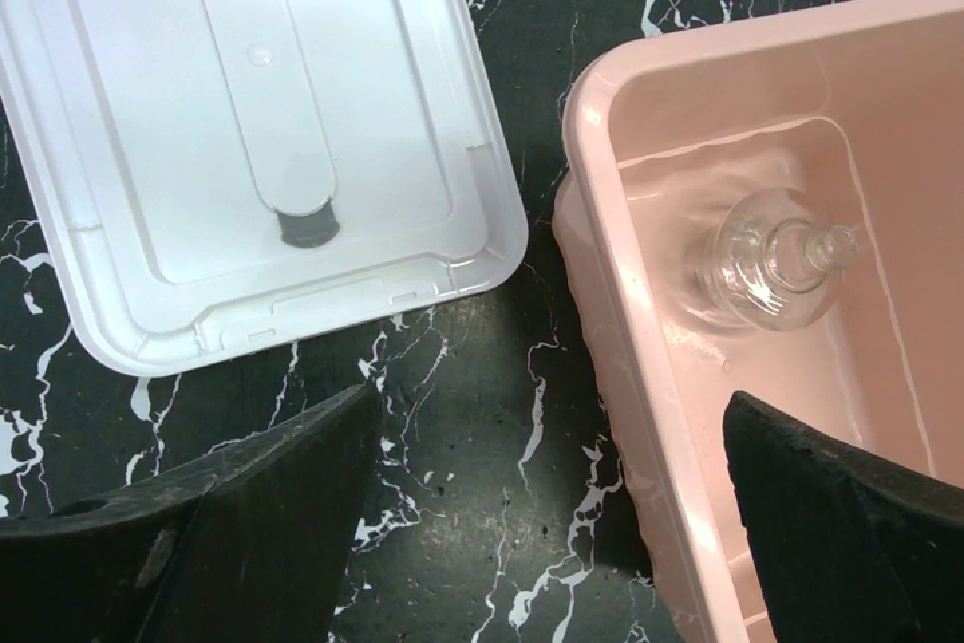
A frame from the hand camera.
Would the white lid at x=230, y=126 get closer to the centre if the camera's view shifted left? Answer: yes
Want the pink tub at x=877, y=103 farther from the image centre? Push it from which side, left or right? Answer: left
